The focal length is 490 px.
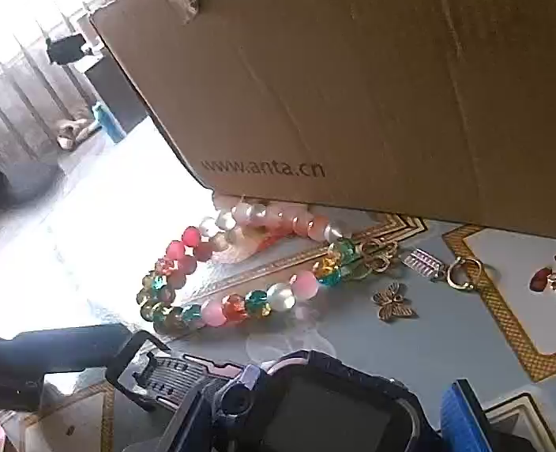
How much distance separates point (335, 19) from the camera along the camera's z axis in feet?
0.42

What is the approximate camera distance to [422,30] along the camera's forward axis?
4.55 inches

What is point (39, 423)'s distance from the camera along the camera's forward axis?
0.616 ft

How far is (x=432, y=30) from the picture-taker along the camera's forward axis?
0.11m

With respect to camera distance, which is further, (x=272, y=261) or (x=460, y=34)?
(x=272, y=261)

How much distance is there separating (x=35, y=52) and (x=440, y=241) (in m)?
2.60

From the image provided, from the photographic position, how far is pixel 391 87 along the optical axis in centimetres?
13.7

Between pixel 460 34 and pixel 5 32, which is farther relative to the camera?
pixel 5 32

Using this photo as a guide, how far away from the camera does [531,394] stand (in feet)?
0.35

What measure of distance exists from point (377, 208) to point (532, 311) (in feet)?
0.25

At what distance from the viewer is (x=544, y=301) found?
0.13m

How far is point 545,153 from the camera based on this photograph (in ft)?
0.39

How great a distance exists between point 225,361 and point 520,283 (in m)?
0.10

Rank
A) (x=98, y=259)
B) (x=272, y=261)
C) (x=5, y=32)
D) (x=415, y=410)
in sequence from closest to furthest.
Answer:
(x=415, y=410), (x=272, y=261), (x=98, y=259), (x=5, y=32)

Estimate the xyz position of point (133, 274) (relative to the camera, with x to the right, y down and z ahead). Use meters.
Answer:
(-0.073, 0.023, 0.236)

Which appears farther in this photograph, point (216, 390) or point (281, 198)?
point (281, 198)

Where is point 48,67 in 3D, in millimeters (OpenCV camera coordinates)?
(-1209, -851, 2261)

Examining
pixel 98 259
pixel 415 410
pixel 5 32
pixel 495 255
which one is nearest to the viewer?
pixel 415 410

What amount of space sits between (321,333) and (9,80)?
8.339 feet

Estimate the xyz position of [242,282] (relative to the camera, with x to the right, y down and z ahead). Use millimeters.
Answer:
(-14, 22, 193)

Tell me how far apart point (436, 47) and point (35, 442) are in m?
0.21

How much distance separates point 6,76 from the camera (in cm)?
211.8

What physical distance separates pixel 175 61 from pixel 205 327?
0.348ft
